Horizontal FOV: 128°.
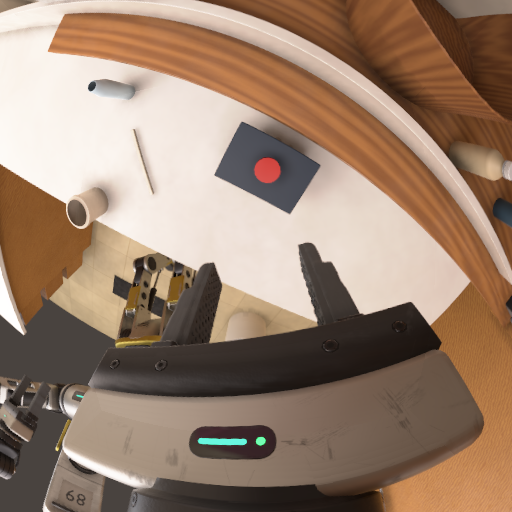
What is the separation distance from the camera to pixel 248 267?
0.496 m

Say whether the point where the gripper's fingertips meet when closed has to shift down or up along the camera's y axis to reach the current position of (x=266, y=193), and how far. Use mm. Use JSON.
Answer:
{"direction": "up", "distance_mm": 99}

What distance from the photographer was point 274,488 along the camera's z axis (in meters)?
0.024

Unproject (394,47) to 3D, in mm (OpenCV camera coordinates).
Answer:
(148, -223, 137)

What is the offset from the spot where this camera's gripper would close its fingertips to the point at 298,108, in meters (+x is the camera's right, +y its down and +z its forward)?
(0.056, -0.205, 0.107)

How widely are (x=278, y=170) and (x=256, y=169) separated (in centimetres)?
3.0

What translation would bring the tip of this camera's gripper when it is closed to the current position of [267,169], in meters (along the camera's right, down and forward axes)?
(0.014, -0.125, 0.144)

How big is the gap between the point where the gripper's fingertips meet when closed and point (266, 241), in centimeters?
31.3

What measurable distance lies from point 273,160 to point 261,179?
0.032 metres

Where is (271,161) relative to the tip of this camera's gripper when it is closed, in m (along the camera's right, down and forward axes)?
(0.019, -0.135, 0.138)

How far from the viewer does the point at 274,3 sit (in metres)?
0.174

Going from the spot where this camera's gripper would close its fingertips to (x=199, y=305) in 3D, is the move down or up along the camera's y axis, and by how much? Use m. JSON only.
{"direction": "down", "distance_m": 0.018}

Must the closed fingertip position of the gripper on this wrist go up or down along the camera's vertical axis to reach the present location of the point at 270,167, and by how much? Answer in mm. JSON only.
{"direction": "up", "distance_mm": 127}

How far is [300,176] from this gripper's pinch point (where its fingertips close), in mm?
212

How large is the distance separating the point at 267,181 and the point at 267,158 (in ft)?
0.107

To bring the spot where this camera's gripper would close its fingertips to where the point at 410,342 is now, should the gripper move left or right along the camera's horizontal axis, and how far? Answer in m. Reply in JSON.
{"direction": "right", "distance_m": 0.039}

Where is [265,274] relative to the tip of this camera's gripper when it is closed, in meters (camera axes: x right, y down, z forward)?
(0.019, 0.034, 0.351)

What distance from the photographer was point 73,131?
338mm

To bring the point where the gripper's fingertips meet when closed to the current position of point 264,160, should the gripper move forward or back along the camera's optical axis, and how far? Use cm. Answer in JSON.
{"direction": "forward", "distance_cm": 13.8}

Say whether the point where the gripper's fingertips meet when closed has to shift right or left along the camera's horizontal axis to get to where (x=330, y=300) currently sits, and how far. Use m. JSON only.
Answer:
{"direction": "right", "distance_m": 0.029}
